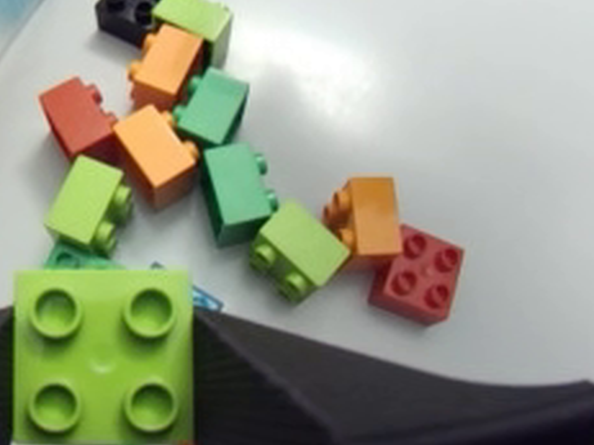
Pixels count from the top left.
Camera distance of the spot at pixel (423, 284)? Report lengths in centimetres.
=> 23.6 centimetres.
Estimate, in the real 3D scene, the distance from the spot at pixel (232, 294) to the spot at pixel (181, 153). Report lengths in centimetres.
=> 6.2 centimetres.
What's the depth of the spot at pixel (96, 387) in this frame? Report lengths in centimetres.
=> 9.0 centimetres.
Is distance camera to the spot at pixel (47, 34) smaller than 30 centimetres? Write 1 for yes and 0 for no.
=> 1
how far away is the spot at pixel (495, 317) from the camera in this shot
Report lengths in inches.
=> 10.3 inches.
